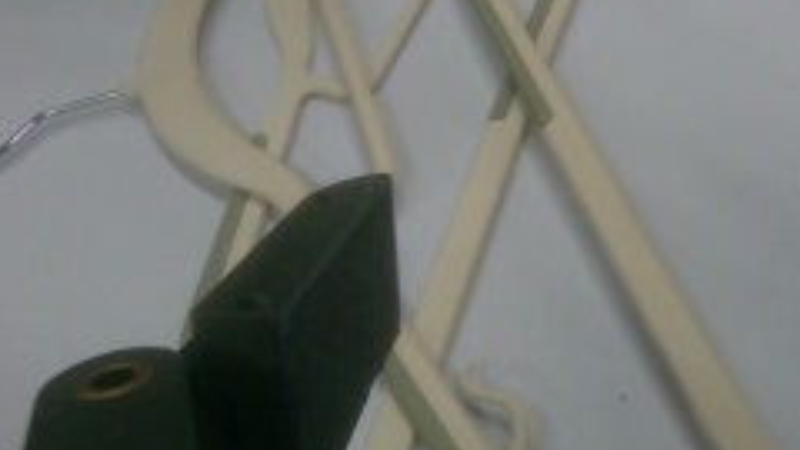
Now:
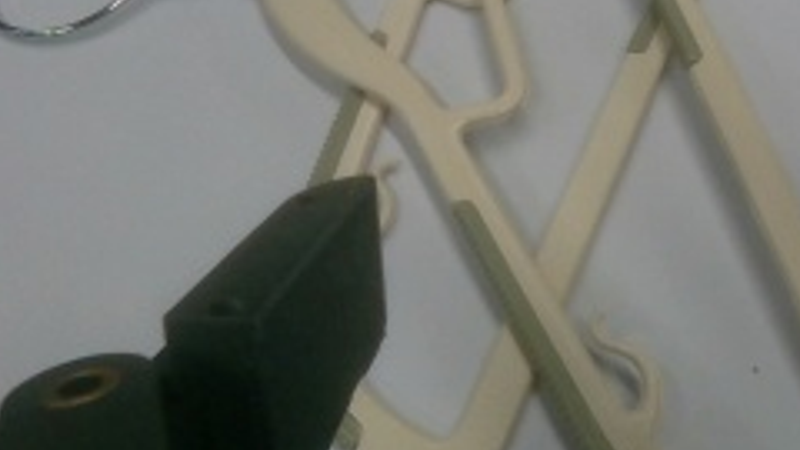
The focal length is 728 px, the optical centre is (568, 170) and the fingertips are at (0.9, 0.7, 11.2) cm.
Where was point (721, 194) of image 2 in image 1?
[582, 239]
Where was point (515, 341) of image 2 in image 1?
[395, 404]
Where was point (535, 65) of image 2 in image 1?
[404, 145]
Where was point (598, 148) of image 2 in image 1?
[466, 213]
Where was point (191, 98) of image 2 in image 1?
[85, 221]
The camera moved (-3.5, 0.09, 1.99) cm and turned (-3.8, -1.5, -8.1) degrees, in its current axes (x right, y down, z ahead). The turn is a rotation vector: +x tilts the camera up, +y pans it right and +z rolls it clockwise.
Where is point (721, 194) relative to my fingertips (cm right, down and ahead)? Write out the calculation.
Match in image 1: (582, 239)
Lens distortion: small
With the camera's turn undone = (582, 239) rotated by (3.8, 1.5, 8.1) degrees = (594, 193)
Disparity in x = 594 − 721 = -127 px
Pixels from centre = 594 − 568 = 26 px
Depth = (focal length × move right − pixels from centre × move ahead) ÷ disparity = (728 × (-3.5) − 26 × 1.99) ÷ (-127) = (-2548 − 51.74) ÷ (-127) = -2599.74 ÷ (-127) = 20.5 cm
Right of the camera = (x − centre x) × depth ÷ focal length = (721 − 568) × 20.5 ÷ 728 = 4.3 cm
Down from the camera = (y − centre y) × depth ÷ focal length = (194 − 170) × 20.5 ÷ 728 = 0.7 cm
Offset = (right, down, depth) − fingertips = (4.3, 0.7, 20.5) − (0.9, 0.7, 11.2) = (3.4, 0.0, 9.3) cm
Is that point where the fingertips would close? no
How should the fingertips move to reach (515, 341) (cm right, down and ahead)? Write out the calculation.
Match in image 1: (395, 404)
Lens distortion: small
With the camera's turn undone = (395, 404) rotated by (3.8, 1.5, 8.1) degrees = (391, 326)
Disparity in x = 391 − 515 = -124 px
Pixels from centre = 391 − 568 = -177 px
Depth = (focal length × move right − pixels from centre × move ahead) ÷ disparity = (728 × (-3.5) − (-177) × 1.99) ÷ (-124) = (-2548 − (-352.23)) ÷ (-124) = -2195.77 ÷ (-124) = 17.7 cm
Right of the camera = (x − centre x) × depth ÷ focal length = (515 − 568) × 17.7 ÷ 728 = -1.3 cm
Down from the camera = (y − centre y) × depth ÷ focal length = (341 − 170) × 17.7 ÷ 728 = 4.2 cm
Offset = (right, down, depth) − fingertips = (-1.3, 4.2, 17.7) − (0.9, 0.7, 11.2) = (-2.2, 3.5, 6.5) cm
Is that point where the fingertips would close? no
